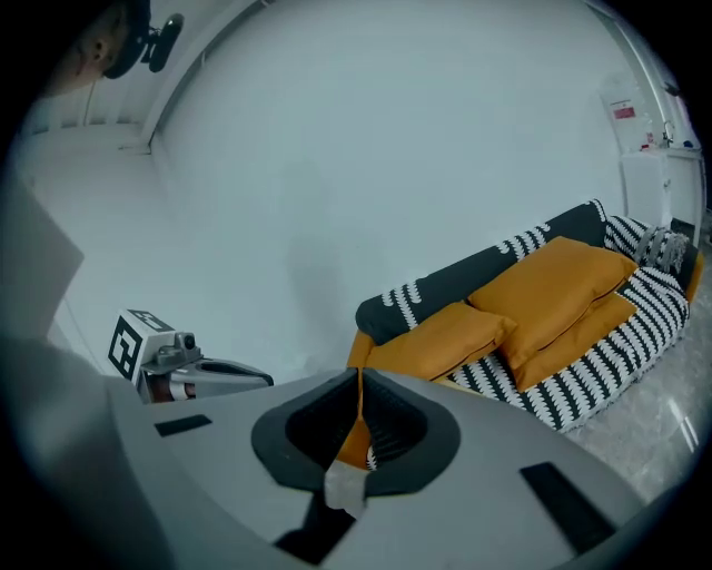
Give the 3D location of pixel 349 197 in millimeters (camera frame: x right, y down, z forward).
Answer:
(-37, -400, 708)

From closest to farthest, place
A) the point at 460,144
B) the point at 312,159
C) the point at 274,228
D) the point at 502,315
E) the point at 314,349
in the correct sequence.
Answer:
the point at 502,315, the point at 460,144, the point at 312,159, the point at 274,228, the point at 314,349

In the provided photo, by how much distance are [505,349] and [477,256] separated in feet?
1.476

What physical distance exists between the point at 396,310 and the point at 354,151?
75.7cm

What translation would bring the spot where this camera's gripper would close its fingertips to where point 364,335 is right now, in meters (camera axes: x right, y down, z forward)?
(0.040, 0.203, 0.738)

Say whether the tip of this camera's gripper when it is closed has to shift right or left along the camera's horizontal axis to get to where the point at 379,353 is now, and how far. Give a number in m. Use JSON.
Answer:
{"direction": "right", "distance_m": 0.096}

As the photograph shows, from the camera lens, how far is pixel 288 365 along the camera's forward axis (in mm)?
1263

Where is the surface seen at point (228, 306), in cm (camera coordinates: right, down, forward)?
(-106.1, 17.0, 117.4)

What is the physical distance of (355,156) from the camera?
62.8 centimetres

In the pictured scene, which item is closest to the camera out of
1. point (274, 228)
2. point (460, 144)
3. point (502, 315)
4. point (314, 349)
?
point (502, 315)

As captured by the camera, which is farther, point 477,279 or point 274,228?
point 274,228

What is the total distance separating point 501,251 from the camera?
2.024ft

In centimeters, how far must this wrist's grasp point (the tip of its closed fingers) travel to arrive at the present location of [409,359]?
45.1

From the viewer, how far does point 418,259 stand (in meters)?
0.757

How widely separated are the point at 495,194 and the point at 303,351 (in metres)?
1.455

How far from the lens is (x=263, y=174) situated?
0.719 m

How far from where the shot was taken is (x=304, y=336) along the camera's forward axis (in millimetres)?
1083

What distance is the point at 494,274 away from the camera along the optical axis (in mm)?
625

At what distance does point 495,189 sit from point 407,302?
2.169 ft

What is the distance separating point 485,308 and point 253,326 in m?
1.478

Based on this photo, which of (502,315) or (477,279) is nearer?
(502,315)

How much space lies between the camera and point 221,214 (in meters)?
0.852

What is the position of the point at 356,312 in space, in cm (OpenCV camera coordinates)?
(-0.8, 14.5, 91.7)

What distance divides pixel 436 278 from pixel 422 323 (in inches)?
8.65

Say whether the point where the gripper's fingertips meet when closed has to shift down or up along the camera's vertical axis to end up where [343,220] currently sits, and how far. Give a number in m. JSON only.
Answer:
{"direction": "up", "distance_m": 0.358}

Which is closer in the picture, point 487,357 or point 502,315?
point 502,315

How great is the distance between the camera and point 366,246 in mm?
783
